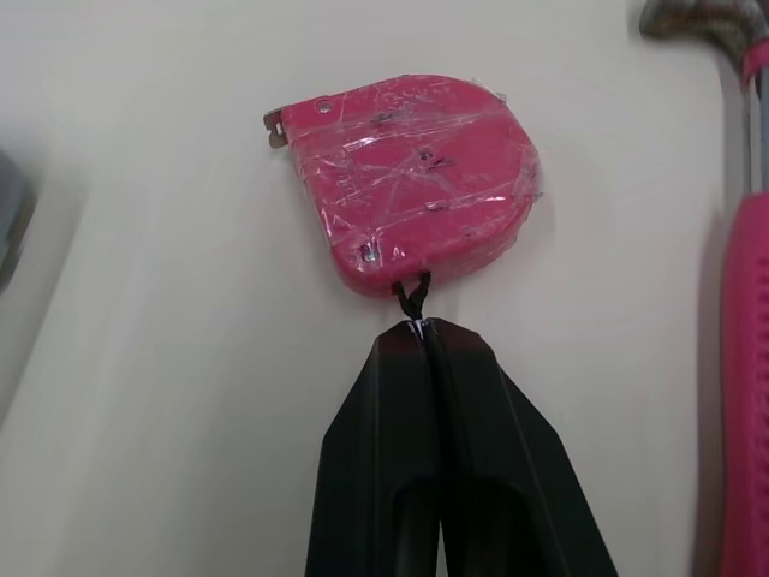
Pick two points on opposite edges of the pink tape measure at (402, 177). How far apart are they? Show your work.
Real size: about 5.5 cm
Edge pixels: (320, 218), (517, 121)
Apparent size = sqrt((517 - 320)^2 + (218 - 121)^2) = 220 px
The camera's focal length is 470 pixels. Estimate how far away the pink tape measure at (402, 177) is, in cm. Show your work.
Depth = focal length * real size / apparent size = 470 * 5.5 / 220 = 11.8 cm
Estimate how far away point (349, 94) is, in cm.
12.0
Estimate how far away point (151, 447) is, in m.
0.11
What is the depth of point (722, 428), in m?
0.11
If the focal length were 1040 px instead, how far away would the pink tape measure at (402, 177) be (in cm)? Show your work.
Depth = focal length * real size / apparent size = 1040 * 5.5 / 220 = 26.0 cm
